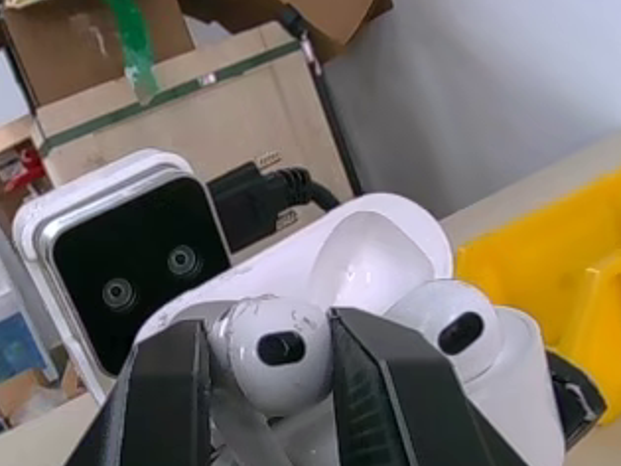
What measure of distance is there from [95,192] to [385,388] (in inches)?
5.16

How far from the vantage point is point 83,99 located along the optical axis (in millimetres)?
1061

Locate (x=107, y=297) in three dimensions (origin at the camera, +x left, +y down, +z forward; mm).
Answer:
(49, 15, 183)

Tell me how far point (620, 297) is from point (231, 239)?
24.5cm

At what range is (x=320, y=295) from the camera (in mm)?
116

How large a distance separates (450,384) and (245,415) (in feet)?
0.108

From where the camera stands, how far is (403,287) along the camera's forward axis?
116mm

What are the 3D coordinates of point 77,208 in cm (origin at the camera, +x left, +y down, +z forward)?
(5.6, -0.6, 18.5)

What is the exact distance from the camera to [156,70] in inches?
43.87

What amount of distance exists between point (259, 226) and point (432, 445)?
0.505ft

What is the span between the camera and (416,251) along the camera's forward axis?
117 millimetres

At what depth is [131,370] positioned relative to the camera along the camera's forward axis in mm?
77

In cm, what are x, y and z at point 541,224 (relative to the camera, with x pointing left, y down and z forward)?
(-14.2, -0.4, 50.4)

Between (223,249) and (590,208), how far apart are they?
0.376 meters

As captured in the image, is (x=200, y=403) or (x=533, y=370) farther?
(x=533, y=370)

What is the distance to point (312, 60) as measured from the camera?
1241mm

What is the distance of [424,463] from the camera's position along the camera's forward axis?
0.065 metres

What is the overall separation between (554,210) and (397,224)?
1.359 feet

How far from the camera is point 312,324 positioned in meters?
0.098
